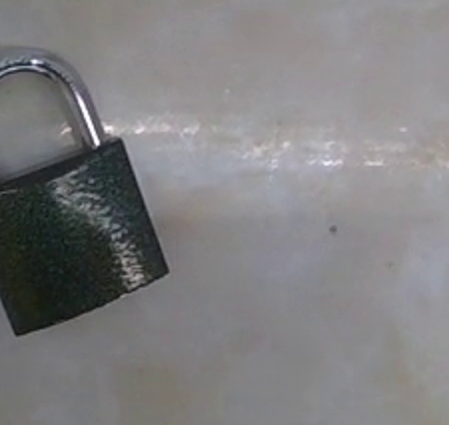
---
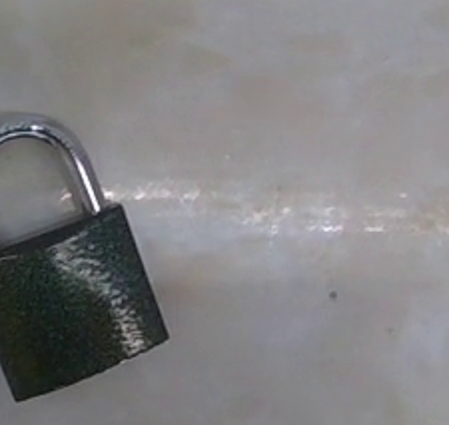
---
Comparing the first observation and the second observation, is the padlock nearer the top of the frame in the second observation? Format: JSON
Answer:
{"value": "no"}
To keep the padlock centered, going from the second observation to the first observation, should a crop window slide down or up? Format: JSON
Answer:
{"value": "up"}
